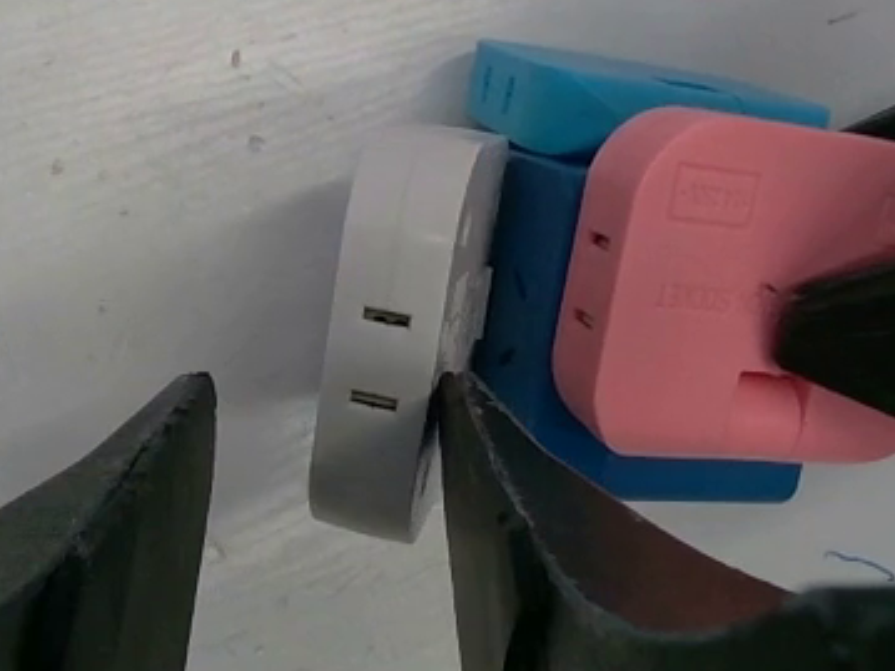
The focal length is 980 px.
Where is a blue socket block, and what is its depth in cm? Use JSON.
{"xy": [542, 198], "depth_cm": 16.4}
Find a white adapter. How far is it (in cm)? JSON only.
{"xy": [425, 195], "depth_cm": 14.1}
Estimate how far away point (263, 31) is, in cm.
21.1
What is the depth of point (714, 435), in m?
0.152
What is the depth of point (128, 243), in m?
0.203
